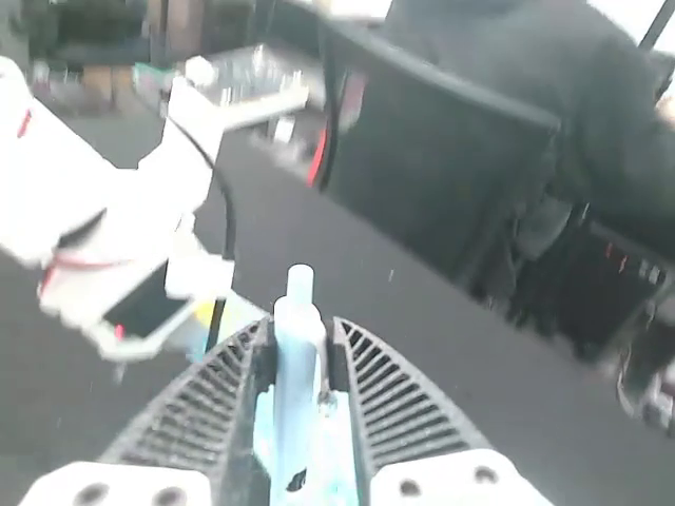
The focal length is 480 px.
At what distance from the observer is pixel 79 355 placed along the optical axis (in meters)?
0.38

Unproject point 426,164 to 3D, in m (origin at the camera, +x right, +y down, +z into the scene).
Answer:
(0.156, -0.136, 0.782)

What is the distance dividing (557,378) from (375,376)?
0.46 meters

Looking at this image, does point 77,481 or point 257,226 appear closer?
point 77,481

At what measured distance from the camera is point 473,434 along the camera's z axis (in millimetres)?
85

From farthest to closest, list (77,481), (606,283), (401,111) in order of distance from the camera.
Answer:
(606,283)
(401,111)
(77,481)

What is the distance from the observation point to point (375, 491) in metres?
0.07

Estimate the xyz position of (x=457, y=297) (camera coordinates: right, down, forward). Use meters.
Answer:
(0.148, 0.059, 0.564)

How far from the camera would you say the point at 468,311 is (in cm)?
54.8

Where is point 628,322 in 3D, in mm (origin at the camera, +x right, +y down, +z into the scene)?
(940, 234, 1522)

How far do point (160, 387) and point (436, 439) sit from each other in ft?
1.08

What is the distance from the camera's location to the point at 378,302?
0.52 metres

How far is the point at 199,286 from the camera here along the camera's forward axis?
0.18m

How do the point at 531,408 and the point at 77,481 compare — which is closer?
the point at 77,481

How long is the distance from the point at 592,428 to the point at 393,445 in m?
0.45

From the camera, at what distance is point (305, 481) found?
0.472ft

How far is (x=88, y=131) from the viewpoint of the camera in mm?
661

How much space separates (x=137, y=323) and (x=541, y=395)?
41.4 centimetres

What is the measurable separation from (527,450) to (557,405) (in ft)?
0.24

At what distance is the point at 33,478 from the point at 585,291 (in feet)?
5.35

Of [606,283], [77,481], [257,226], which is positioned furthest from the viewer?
[606,283]

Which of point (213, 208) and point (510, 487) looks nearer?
point (510, 487)

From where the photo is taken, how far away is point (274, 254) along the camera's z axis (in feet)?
1.77
